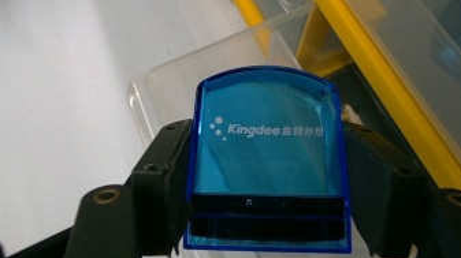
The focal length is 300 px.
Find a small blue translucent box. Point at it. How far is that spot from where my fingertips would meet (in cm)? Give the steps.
Where the fingertips would meet: at (258, 142), depth ≈ 11.2 cm
Small blue translucent box: at (268, 190), depth ≈ 8.0 cm
Ahead = object depth − fingertip depth = 8.0 − 11.2 = -3.2 cm
Right of the fingertips ≈ 0.0 cm
Down from the fingertips ≈ 1.0 cm
Straight-line distance = √(ahead² + right² + down²) = √((-3.2)² + 0.0² + 1.0²) = 3.4 cm
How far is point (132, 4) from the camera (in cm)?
28.3
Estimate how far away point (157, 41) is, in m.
0.267
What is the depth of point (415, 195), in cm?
6.6
